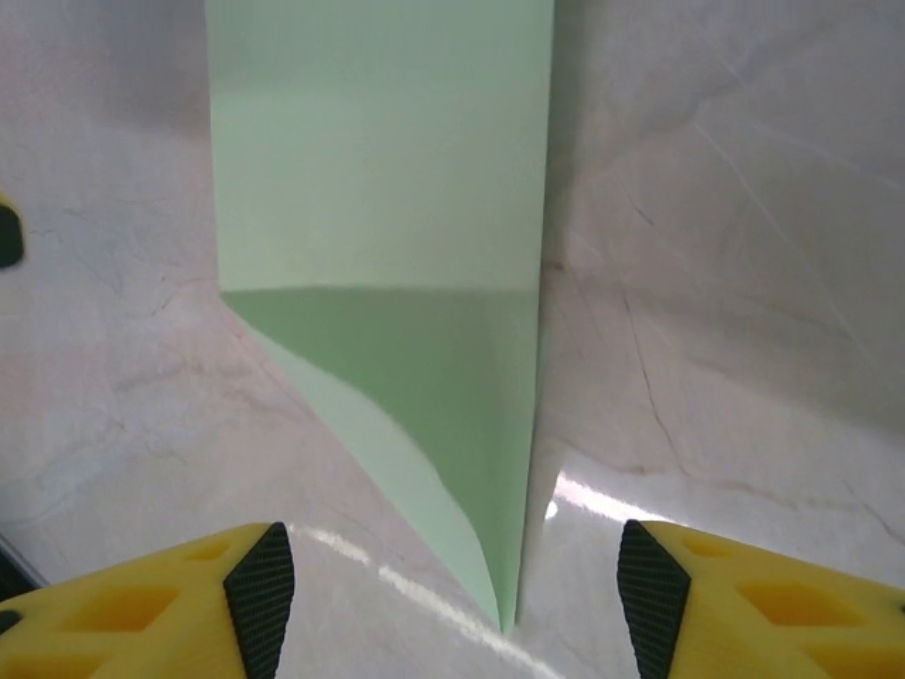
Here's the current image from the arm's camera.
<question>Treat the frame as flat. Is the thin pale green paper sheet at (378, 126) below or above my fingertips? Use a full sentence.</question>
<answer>In the frame, the thin pale green paper sheet at (378, 126) is above the fingertips.</answer>
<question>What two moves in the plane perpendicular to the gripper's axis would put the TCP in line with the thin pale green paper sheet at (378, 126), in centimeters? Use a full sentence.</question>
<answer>For a straight-on approach to the thin pale green paper sheet, shift the end effector 2.1 centimeters to the left and 5.8 centimeters up.</answer>
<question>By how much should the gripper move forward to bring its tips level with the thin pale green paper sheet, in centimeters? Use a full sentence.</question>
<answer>The fingertips would draw even with the thin pale green paper sheet after a forward move of 10.1 centimeters.</answer>
